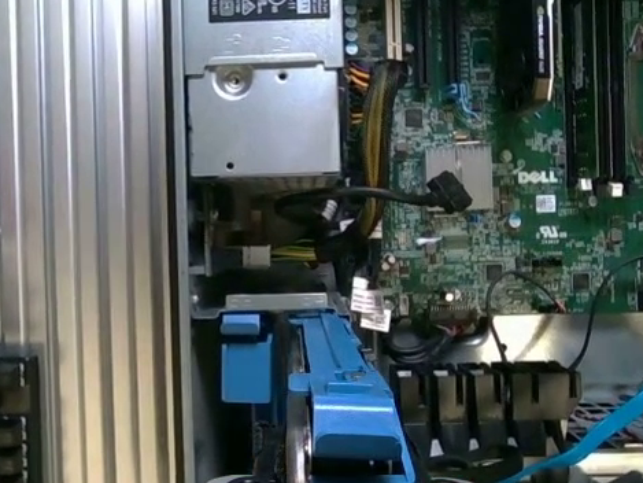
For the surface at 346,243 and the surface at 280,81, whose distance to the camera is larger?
the surface at 346,243

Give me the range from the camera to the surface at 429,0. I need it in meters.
0.369 meters

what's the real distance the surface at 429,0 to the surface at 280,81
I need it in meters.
0.196 meters

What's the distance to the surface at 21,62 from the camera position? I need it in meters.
0.388 meters

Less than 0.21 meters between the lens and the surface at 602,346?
no

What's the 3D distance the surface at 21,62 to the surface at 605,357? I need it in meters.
0.477 meters

